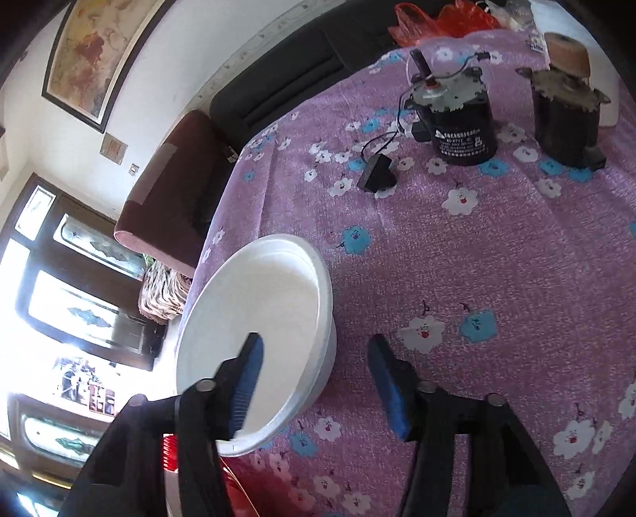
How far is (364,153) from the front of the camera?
0.216 metres

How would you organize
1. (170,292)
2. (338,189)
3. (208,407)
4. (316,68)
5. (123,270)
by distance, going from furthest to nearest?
(123,270) > (170,292) > (316,68) > (338,189) > (208,407)

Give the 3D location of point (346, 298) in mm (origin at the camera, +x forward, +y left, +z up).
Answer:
(169, -22, -17)

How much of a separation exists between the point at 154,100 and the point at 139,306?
6.398 ft

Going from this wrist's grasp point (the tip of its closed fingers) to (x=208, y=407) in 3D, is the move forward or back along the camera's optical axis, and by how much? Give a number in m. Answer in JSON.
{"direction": "back", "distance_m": 0.063}

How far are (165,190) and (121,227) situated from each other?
0.304 meters

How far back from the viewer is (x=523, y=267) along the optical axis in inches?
3.91

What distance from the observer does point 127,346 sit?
2.218 meters

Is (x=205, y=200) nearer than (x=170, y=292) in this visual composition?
Yes

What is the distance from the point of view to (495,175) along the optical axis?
125 mm

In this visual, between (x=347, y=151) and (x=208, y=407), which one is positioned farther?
(x=347, y=151)

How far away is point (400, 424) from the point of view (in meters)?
0.067

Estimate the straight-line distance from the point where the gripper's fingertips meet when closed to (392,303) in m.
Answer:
0.054

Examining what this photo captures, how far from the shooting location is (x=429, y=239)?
0.145m

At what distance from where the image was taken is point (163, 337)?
7.538ft

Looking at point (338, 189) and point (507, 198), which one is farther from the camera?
point (338, 189)

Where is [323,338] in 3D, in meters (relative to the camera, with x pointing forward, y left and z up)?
(0.101, -0.004, -0.027)

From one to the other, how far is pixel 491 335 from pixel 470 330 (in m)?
0.013

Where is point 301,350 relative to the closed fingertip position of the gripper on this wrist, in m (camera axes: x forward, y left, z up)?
(0.043, 0.011, -0.018)

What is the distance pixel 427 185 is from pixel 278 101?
1.201m

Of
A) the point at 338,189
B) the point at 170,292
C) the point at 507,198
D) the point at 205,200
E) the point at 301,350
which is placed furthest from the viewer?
the point at 170,292

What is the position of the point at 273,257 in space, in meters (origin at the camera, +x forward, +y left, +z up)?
(0.171, 0.029, 0.012)

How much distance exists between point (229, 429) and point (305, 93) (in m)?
1.271

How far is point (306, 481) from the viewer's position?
12.7 cm

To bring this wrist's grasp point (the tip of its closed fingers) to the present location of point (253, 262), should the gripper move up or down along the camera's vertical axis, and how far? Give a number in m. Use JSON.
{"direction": "up", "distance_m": 0.046}

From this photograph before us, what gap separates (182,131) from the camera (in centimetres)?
113.3

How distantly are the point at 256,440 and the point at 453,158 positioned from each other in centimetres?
21.4
